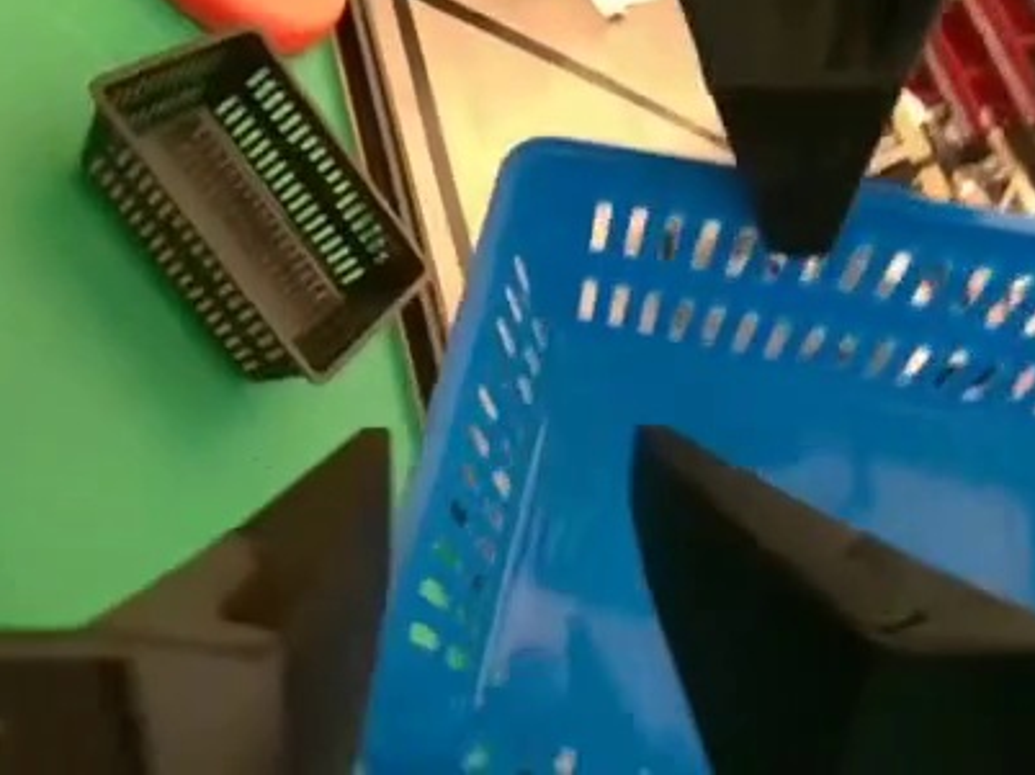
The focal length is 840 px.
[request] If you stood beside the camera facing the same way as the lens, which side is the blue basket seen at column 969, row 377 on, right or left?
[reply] right
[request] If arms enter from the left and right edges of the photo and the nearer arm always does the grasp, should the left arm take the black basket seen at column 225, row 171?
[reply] yes
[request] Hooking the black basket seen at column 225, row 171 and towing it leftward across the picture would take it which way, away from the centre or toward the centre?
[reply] away from the centre
